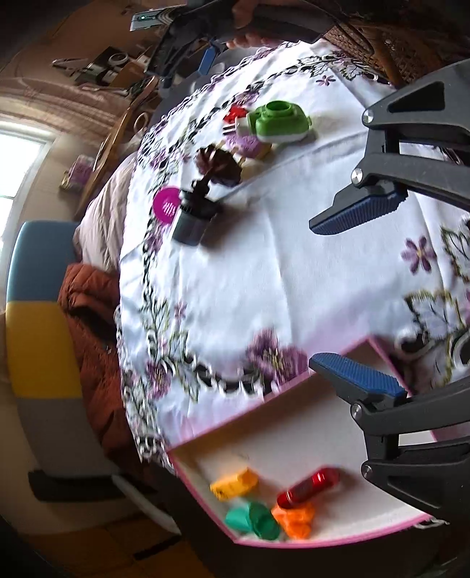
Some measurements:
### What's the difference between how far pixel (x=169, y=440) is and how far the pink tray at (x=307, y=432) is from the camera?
10.9 centimetres

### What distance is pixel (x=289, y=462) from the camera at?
16.9 centimetres

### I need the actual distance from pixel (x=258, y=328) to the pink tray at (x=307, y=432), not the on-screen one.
10.8 centimetres

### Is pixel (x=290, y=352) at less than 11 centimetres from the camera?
nope

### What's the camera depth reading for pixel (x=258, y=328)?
20.4 centimetres

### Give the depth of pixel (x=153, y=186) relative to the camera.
37.0 centimetres

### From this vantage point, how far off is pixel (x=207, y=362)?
23.6 centimetres

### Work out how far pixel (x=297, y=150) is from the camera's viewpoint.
19.9 centimetres

